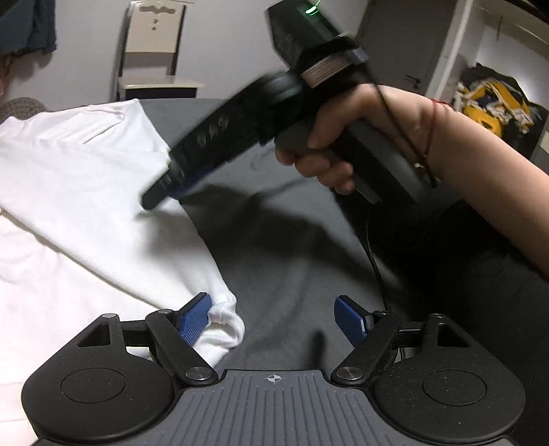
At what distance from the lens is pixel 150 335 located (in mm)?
88

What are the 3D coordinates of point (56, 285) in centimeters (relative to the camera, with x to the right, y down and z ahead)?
(-13.5, 2.9, 12.1)

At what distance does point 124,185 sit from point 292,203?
0.168 meters

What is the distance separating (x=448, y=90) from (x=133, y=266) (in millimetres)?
1894

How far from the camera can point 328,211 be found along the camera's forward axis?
0.278 meters

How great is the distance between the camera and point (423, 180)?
162 millimetres

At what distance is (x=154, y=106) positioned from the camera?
0.436m

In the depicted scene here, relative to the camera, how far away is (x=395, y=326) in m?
0.086

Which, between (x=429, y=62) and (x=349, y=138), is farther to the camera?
(x=429, y=62)

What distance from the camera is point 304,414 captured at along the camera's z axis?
4.7 centimetres

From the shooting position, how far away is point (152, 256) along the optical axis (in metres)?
0.159

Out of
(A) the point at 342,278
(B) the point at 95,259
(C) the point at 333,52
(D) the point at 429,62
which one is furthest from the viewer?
(D) the point at 429,62

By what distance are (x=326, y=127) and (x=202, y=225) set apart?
0.385ft

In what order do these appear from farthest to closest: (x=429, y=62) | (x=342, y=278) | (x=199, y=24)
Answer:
(x=429, y=62) > (x=199, y=24) > (x=342, y=278)

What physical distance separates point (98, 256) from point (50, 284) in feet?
0.134

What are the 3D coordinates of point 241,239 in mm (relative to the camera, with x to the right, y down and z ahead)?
(-22, -1, 201)

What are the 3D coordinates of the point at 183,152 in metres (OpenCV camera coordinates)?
(-0.051, -0.052, 0.142)

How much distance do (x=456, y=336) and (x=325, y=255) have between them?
0.151m

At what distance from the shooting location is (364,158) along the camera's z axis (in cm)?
16.1

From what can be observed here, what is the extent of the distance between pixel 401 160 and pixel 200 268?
0.156 metres

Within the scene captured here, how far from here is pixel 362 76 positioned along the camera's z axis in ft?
0.444

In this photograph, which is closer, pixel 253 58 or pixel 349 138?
pixel 349 138

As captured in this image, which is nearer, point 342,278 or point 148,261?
point 148,261
